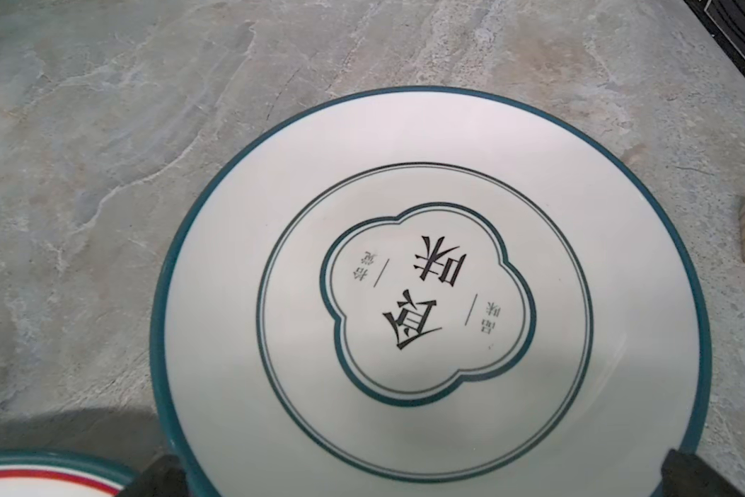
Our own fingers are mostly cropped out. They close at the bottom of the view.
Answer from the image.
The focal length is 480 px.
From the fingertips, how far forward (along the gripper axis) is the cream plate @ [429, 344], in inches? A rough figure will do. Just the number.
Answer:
3
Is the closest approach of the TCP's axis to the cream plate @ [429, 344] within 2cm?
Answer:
no
